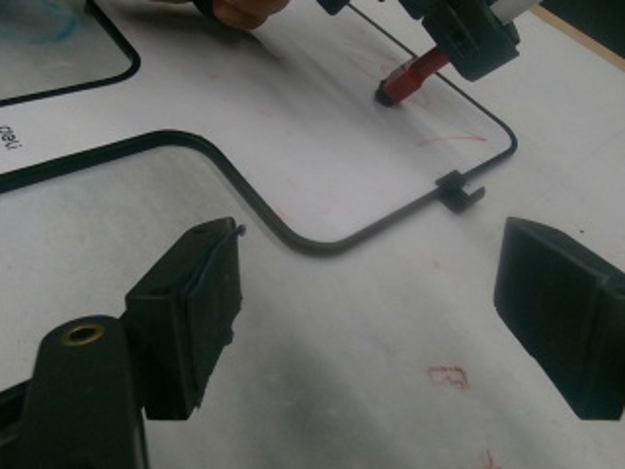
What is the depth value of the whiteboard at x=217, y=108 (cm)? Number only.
19.4
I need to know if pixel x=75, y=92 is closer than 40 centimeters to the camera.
Yep
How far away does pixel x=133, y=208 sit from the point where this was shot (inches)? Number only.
6.2
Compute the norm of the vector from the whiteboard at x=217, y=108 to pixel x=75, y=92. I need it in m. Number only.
0.058
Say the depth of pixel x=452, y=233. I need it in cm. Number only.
18.4
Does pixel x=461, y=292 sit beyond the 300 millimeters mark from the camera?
Nope
